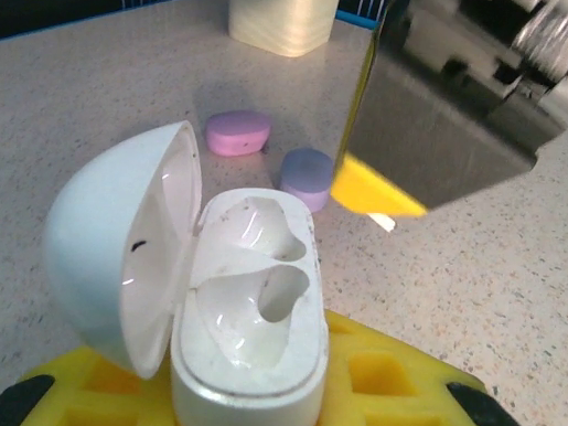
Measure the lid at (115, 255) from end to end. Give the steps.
Physical size ≈ 3.1 cm
Endpoints: (98, 351), (137, 135)
Size in pixels = √((137 − 98)² + (351 − 135)²) = 219 px
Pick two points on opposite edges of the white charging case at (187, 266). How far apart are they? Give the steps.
Physical size ≈ 4.2 cm
Endpoints: (83, 169), (322, 393)
Size in pixels = √((322 − 83)² + (393 − 169)²) = 328 px
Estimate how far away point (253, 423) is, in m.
0.05
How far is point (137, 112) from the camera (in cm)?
42.5
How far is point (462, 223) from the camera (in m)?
0.33
